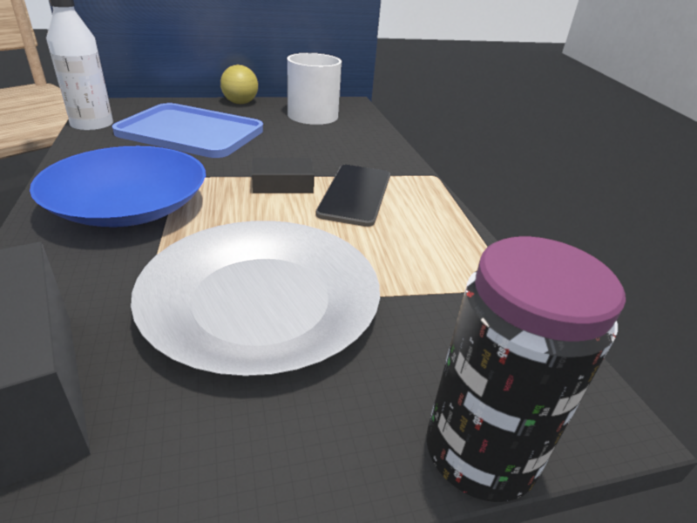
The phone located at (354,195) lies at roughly 23.6 inches from the camera.
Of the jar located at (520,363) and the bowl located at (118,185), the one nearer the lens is the jar.
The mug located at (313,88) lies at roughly 31.1 inches from the camera.
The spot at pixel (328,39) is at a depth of 35.3 inches.
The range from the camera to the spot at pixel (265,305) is 16.7 inches.
